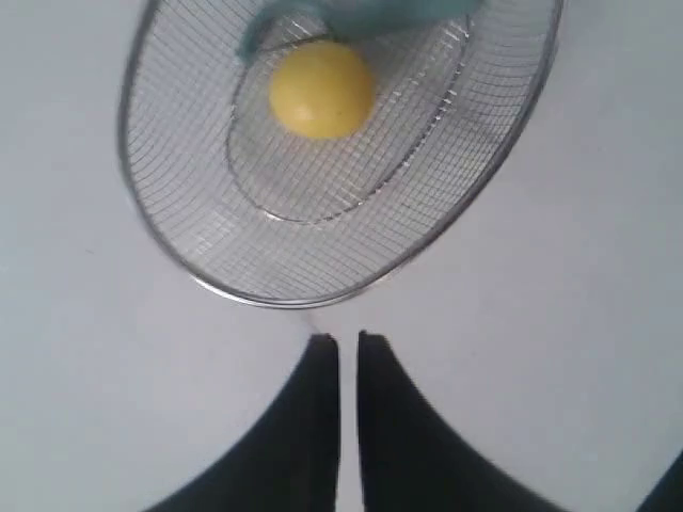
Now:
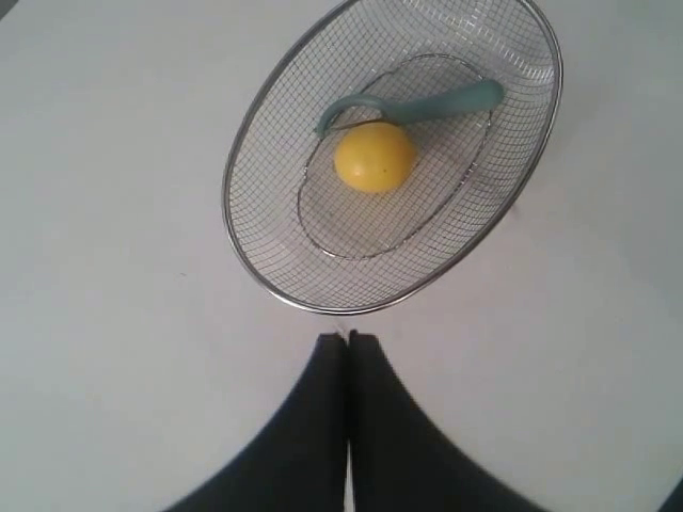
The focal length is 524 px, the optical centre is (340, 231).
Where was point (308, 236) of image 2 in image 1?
[247, 196]
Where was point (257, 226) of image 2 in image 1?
[176, 192]
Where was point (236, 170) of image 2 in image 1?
[133, 120]
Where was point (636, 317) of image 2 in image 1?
[644, 269]
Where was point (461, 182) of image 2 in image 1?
[436, 118]
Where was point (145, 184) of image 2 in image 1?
[19, 136]
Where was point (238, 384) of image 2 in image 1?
[177, 382]
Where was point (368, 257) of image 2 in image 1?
[326, 219]
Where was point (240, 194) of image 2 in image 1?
[145, 153]
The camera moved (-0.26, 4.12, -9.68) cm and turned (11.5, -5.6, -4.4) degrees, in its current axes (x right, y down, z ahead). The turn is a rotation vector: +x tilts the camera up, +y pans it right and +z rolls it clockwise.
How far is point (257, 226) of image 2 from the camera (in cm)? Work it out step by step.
Same point in image 1: (176, 192)
Lens distortion: small
Corrected for the turn = (176, 192) rotated by (-11.5, 5.6, 4.4) degrees = (230, 287)
Parallax in y = 287 - 226 = 61 px
Pixels from centre = 287 - 231 = 56 px
Depth = (focal length * move down - pixels from centre * move ahead) / parallax = (524 * 4.12 - 56 * (-9.68)) / 61 = (2158.88 - (-542.08)) / 61 = 2700.96 / 61 = 44.3 cm
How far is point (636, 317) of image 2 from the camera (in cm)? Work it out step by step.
Same point in image 1: (644, 269)
Lens distortion: small
Corrected for the turn = (644, 269) rotated by (-11.5, 5.6, 4.4) degrees = (723, 413)
Parallax in y = 413 - 317 = 96 px
Pixels from centre = 413 - 231 = 182 px
Depth = (focal length * move down - pixels from centre * move ahead) / parallax = (524 * 4.12 - 182 * (-9.68)) / 96 = (2158.88 - (-1761.76)) / 96 = 3920.64 / 96 = 40.8 cm
